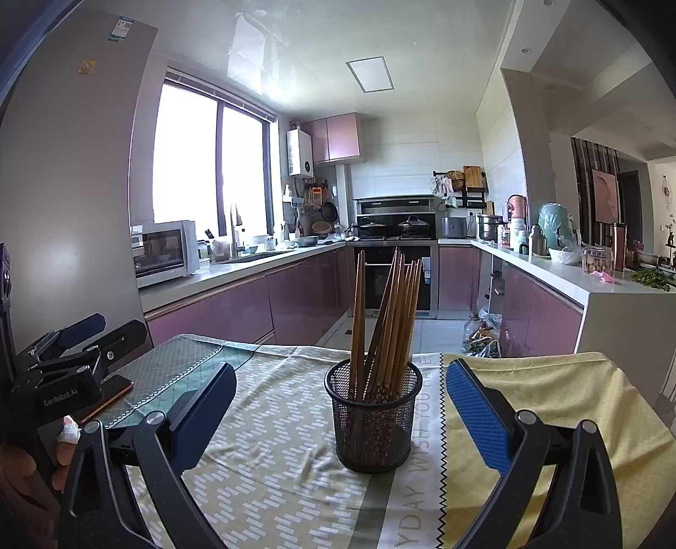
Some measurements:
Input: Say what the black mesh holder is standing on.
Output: The black mesh holder is on a cloth-covered table.
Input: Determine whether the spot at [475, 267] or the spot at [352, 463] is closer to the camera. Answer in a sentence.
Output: The spot at [352, 463] is closer.
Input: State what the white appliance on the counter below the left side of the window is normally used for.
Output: Heating food
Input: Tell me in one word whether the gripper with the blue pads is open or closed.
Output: Open
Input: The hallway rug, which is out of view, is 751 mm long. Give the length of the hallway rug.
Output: 751 mm
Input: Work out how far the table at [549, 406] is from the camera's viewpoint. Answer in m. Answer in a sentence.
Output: The depth is 0.24 metres.
